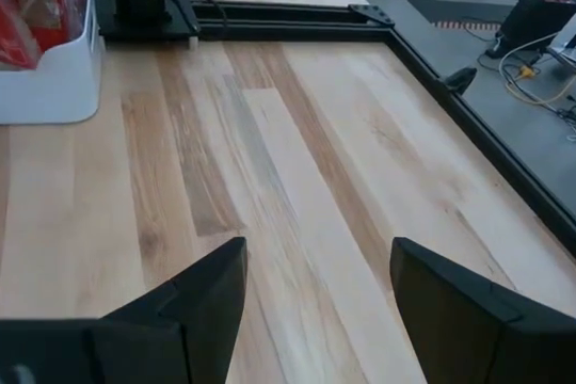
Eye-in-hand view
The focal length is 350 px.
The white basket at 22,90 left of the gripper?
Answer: yes
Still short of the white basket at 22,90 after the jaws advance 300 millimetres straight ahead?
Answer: no
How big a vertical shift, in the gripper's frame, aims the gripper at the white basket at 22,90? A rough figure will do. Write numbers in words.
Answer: up: thirty-seven millimetres
